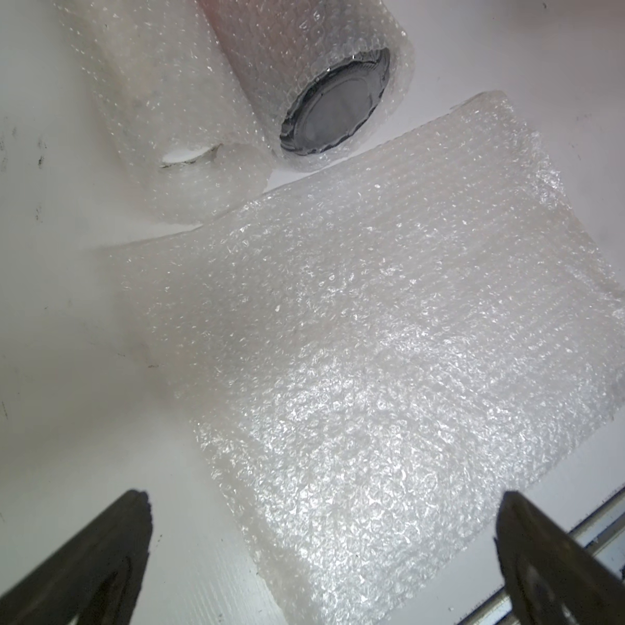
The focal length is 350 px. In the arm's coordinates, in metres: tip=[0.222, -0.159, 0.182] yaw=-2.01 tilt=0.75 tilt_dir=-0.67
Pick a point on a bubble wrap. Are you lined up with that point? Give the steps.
Bubble wrap: pixel (399, 337)
Where the gripper would land, going straight down: (275, 445)
Error right in the image ≈ 0.099 m
Error up in the image ≈ 0.078 m
Image right, in the arm's axes = (cos(yaw), sin(yaw)) = (cos(-2.01), sin(-2.01)) = (-0.425, -0.905)
Image up, in the arm's axes = (-sin(yaw), cos(yaw)) = (0.905, -0.425)
Move = error right × image right + error up × image up = 0.099 × (-0.425, -0.905) + 0.078 × (0.905, -0.425) = (0.029, -0.123) m
Goal = tip + move = (0.222, -0.159) + (0.029, -0.123) = (0.251, -0.282) m
Distance to move = √(0.029² + (-0.123)²) = 0.126 m
Lined up (within 0.02 m)? 0.126 ≥ 0.02, so no
